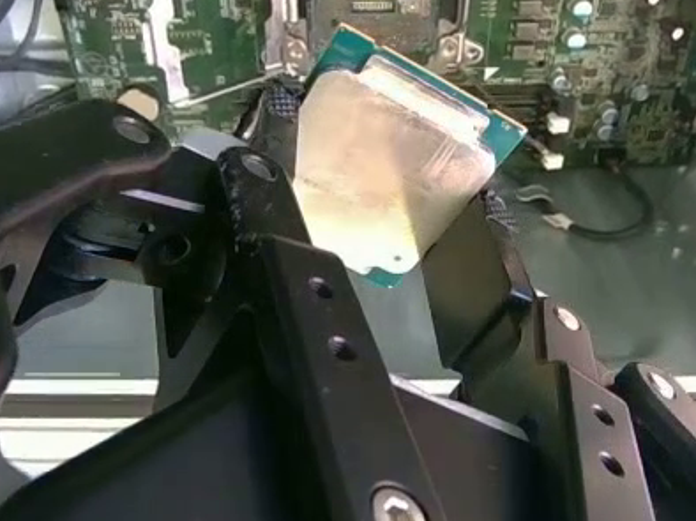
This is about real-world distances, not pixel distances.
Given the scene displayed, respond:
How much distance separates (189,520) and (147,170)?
0.175 ft

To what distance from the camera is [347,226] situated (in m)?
0.154

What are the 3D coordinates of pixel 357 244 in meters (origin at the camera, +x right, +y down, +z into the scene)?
(0.002, -0.004, 0.157)

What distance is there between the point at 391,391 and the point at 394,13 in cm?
26.1

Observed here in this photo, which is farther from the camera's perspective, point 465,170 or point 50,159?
point 465,170

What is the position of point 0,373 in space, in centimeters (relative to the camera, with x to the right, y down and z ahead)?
(-3.1, 1.0, 6.2)

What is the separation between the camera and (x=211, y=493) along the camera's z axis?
6.4cm

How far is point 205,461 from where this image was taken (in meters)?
0.067

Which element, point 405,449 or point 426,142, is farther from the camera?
point 426,142

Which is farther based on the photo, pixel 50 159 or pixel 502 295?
pixel 502 295

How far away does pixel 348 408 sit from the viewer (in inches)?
2.82

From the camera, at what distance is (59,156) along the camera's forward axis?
8.8 cm

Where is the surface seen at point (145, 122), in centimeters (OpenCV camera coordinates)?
(-3.1, -2.1, 10.5)

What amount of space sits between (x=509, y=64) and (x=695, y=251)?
0.380 ft

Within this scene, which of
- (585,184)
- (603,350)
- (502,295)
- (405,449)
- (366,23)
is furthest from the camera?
(585,184)

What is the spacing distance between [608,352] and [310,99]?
179mm

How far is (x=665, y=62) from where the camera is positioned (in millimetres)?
323

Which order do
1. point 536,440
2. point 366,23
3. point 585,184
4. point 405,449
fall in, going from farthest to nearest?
1. point 585,184
2. point 366,23
3. point 536,440
4. point 405,449

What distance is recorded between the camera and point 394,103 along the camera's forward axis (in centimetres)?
13.5

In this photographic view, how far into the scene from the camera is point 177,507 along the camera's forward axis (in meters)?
0.062

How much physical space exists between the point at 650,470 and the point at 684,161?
0.290 m

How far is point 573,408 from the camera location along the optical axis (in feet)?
0.304

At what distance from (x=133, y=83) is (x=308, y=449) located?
29.9cm
